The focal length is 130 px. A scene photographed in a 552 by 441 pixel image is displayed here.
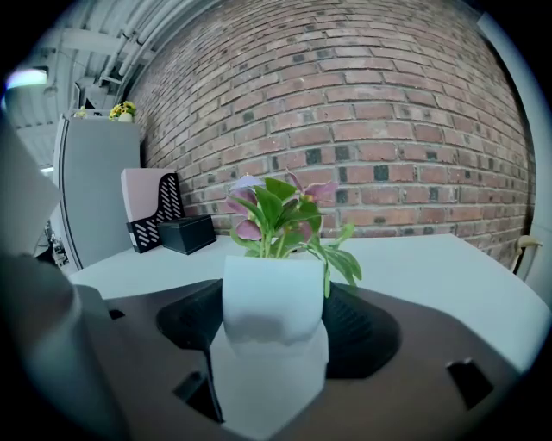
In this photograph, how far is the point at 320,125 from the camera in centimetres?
30.3

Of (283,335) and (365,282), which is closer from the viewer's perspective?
(283,335)

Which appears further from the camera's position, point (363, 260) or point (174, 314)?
point (363, 260)

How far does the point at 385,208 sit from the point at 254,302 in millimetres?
392

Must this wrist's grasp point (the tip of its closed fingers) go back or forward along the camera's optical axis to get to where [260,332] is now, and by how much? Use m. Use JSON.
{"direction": "back", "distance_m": 0.044}

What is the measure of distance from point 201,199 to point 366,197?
60.2 centimetres

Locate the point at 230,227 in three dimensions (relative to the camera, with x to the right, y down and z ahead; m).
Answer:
(-0.179, 0.041, 0.486)

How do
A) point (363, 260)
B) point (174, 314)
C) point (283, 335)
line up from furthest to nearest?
point (363, 260) → point (283, 335) → point (174, 314)

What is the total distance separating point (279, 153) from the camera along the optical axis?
0.361 m

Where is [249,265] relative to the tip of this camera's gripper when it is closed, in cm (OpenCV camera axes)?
(-0.8, -2.6, -3.6)

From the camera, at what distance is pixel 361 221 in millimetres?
326

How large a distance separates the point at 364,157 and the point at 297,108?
0.754 ft

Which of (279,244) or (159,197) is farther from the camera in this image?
(159,197)

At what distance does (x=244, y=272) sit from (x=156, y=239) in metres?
0.606

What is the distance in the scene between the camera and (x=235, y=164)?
1.375 feet

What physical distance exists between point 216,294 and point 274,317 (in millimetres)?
38

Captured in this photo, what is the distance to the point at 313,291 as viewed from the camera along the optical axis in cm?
6.8

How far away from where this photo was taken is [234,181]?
434mm

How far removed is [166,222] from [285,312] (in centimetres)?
47.7

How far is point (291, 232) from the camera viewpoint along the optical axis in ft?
0.302

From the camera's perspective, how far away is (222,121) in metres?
0.393

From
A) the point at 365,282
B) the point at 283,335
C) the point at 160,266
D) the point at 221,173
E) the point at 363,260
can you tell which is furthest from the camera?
the point at 221,173

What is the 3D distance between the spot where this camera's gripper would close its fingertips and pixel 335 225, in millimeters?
305

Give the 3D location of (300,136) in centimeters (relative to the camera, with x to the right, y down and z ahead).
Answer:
(6.6, -22.7, 32.8)

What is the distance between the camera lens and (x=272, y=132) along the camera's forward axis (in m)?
0.350

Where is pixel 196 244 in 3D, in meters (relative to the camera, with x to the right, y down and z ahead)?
(-0.250, 0.084, 0.362)

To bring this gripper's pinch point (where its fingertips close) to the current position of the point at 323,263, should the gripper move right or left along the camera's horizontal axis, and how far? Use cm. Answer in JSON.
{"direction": "right", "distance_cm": 3.5}
